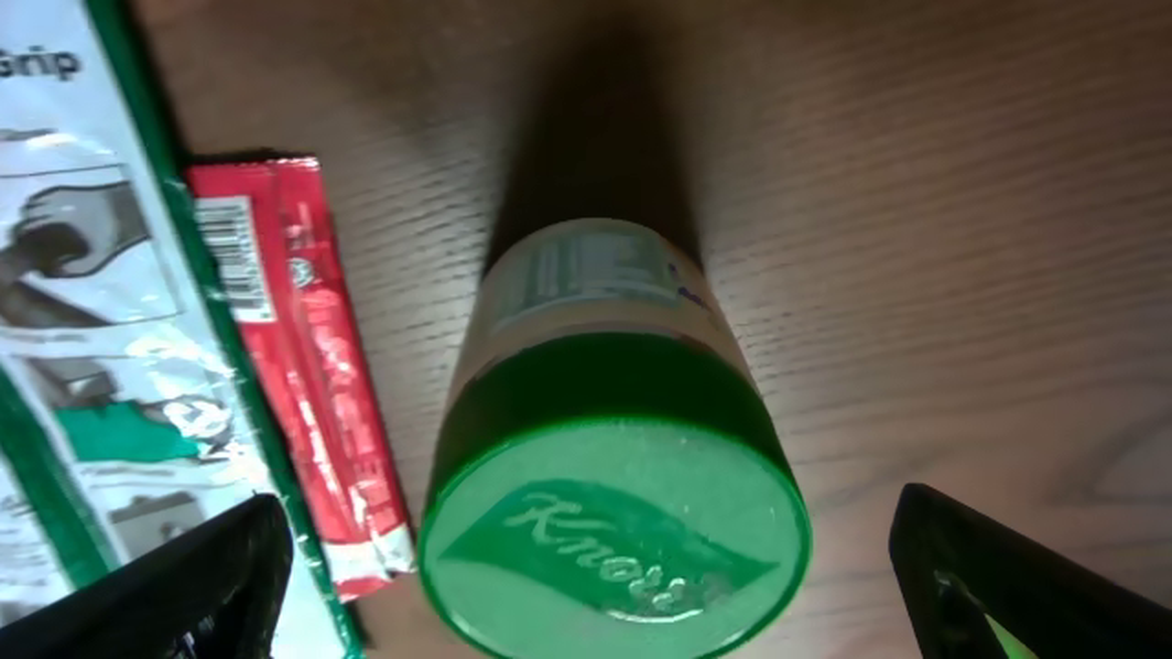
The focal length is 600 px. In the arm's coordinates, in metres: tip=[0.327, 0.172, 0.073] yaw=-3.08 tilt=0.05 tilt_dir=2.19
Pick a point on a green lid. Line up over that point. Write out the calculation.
Green lid: at (614, 539)
Where the gripper would land: (579, 544)
Gap right in the image: about 0.005 m
Gap up in the image: about 0.003 m
Image right, in the arm's axes = (cos(yaw), sin(yaw)) = (cos(-3.08), sin(-3.08)) = (-0.998, -0.062)
Image up, in the arm's axes = (-sin(yaw), cos(yaw)) = (0.062, -0.998)
Move = gap right * image right + gap up * image up = 0.005 * (-0.998, -0.062) + 0.003 * (0.062, -0.998) = (-0.005, -0.003) m
Target = tip + move = (0.327, 0.172) + (-0.005, -0.003) = (0.322, 0.169) m
Length of the move = sqrt((-0.005)^2 + (-0.003)^2) = 0.006 m
Lined up to begin with (within 0.02 m)? 0.006 < 0.02, so yes
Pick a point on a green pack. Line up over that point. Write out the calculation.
Green pack: at (92, 275)
Where the gripper would land: (579, 544)
Gap right in the image: about -0.119 m
Gap up in the image: about 0.018 m
Image right, in the arm's axes = (cos(yaw), sin(yaw)) = (cos(-3.08), sin(-3.08)) = (-0.998, -0.062)
Image up, in the arm's axes = (-sin(yaw), cos(yaw)) = (0.062, -0.998)
Move = gap right * image right + gap up * image up = -0.119 * (-0.998, -0.062) + 0.018 * (0.062, -0.998) = (0.120, -0.011) m
Target = tip + move = (0.327, 0.172) + (0.120, -0.011) = (0.447, 0.161) m
Length of the move = sqrt(0.120^2 + (-0.011)^2) = 0.121 m
Lined up to begin with (within 0.02 m)? 0.121 >= 0.02, so no
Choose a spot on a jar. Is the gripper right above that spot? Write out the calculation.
Jar: at (596, 291)
Where the gripper would land: (579, 544)
Gap right in the image: about 0.004 m
Gap up in the image: about 0.029 m
Image right, in the arm's axes = (cos(yaw), sin(yaw)) = (cos(-3.08), sin(-3.08)) = (-0.998, -0.062)
Image up, in the arm's axes = (-sin(yaw), cos(yaw)) = (0.062, -0.998)
Move = gap right * image right + gap up * image up = 0.004 * (-0.998, -0.062) + 0.029 * (0.062, -0.998) = (-0.002, -0.029) m
Target = tip + move = (0.327, 0.172) + (-0.002, -0.029) = (0.325, 0.143) m
Length of the move = sqrt((-0.002)^2 + (-0.029)^2) = 0.029 m
Lined up (within 0.02 m)? 0.029 >= 0.02, so no
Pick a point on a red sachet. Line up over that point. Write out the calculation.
Red sachet: at (323, 348)
Where the gripper would land: (579, 544)
Gap right in the image: about -0.071 m
Gap up in the image: about -0.008 m, after correcting for the viewing angle (in raw pixels, the point is above the landing spot)
Image right, in the arm's axes = (cos(yaw), sin(yaw)) = (cos(-3.08), sin(-3.08)) = (-0.998, -0.062)
Image up, in the arm's axes = (-sin(yaw), cos(yaw)) = (0.062, -0.998)
Move = gap right * image right + gap up * image up = -0.071 * (-0.998, -0.062) + (-0.008) * (0.062, -0.998) = (0.070, 0.012) m
Target = tip + move = (0.327, 0.172) + (0.070, 0.012) = (0.397, 0.184) m
Length of the move = sqrt(0.070^2 + 0.012^2) = 0.071 m
Lined up to begin with (within 0.02 m)? 0.071 >= 0.02, so no
